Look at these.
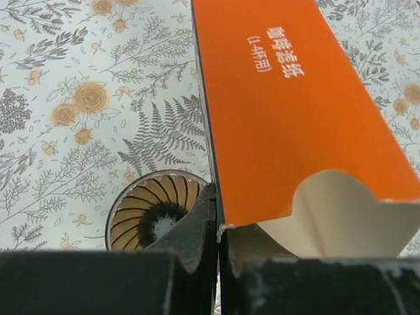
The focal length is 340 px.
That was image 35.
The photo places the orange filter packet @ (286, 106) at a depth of 11.2 centimetres.
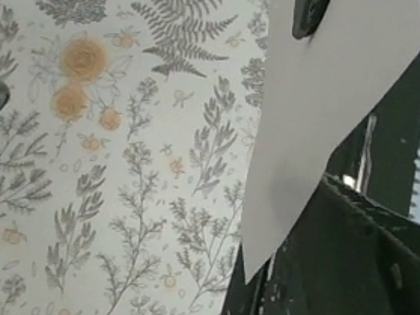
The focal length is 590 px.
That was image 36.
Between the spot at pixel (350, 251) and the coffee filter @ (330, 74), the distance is 4.7 centimetres.
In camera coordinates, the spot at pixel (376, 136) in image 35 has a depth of 10.0 centimetres.
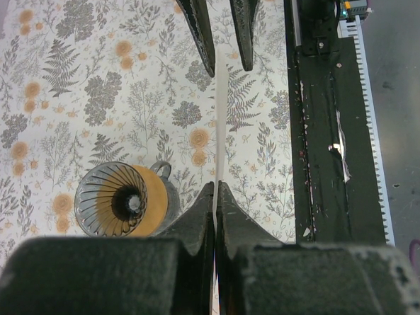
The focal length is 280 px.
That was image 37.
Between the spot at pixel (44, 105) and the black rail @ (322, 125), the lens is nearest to the black rail @ (322, 125).
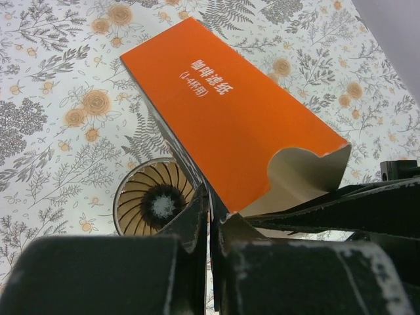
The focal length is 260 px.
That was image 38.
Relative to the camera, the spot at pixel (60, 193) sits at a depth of 39.7 centimetres.
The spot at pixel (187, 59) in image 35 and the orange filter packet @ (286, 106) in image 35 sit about 41.4 centimetres from each other.
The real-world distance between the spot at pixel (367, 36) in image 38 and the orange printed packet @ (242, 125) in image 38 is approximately 66.3 centimetres.
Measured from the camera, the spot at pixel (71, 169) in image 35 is 44.4 centimetres away.
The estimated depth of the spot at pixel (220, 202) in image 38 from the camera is 11.0 centimetres.
